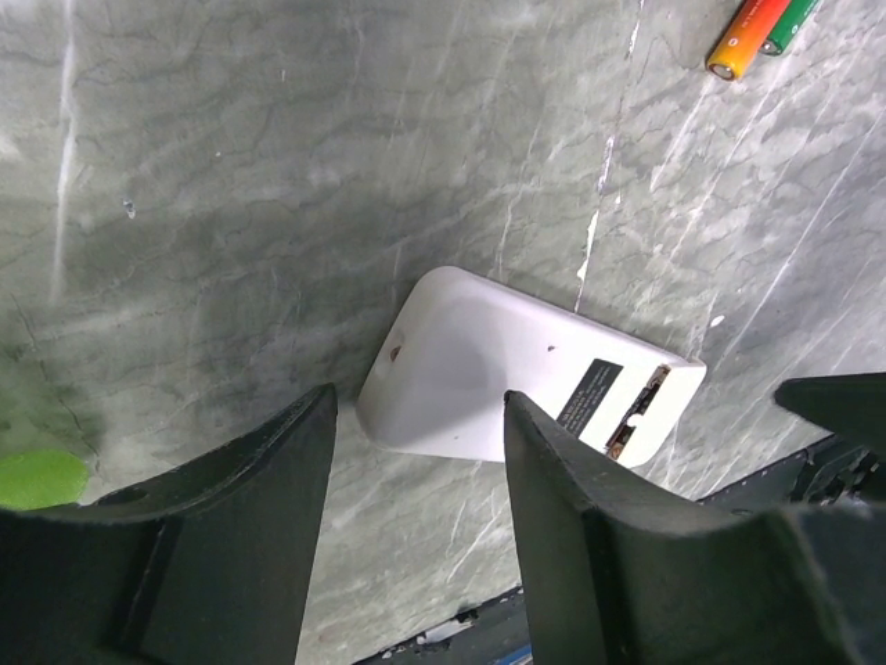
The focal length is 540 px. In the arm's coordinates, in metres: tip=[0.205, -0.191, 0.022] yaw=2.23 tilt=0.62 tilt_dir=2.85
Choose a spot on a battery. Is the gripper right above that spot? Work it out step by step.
Battery: at (745, 42)
Spot straight below the gripper: (419, 400)
Offset right in the picture ≈ 0.105 m
Offset up in the picture ≈ 0.086 m
Picture right, in the arm's axes = (cos(yaw), sin(yaw)) = (cos(2.23), sin(2.23)) = (-0.612, 0.790)
Picture up, in the arm's axes = (-sin(yaw), cos(yaw)) = (-0.790, -0.612)
Move = offset right × picture right + offset up × picture up = 0.105 × (-0.612, 0.790) + 0.086 × (-0.790, -0.612) = (-0.132, 0.030) m
Goal = tip + move = (0.205, -0.191) + (-0.132, 0.030) = (0.073, -0.161) m
Distance to move = √((-0.132)² + 0.030²) = 0.135 m
Lined up (within 0.02 m)? 0.135 ≥ 0.02, so no
